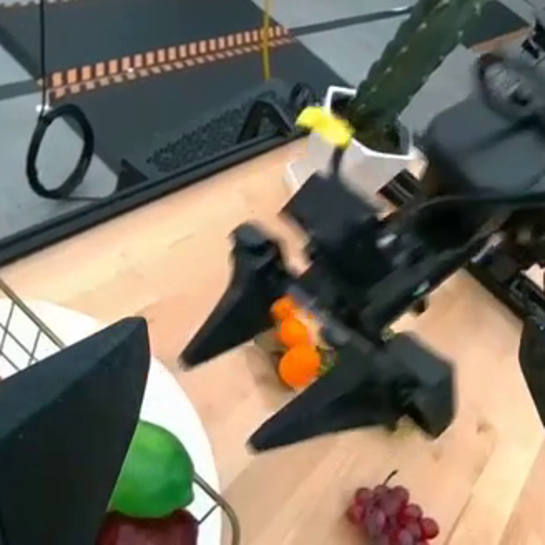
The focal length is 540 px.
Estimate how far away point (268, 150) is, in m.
0.807
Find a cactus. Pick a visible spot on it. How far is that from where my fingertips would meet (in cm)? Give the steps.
Where the fingertips would meet: pixel (334, 344), depth ≈ 11.0 cm
Cactus: pixel (444, 10), depth ≈ 55.4 cm
Ahead = object depth - fingertip depth = 55.4 - 11.0 = 44.4 cm
Right of the fingertips ≈ 15.5 cm
Down from the fingertips ≈ -26.8 cm
Straight-line distance = √(ahead² + right² + down²) = √(44.4² + 15.5² + (-26.8)²) = 54.1 cm
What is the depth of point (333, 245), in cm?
30.9
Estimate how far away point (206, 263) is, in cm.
63.2
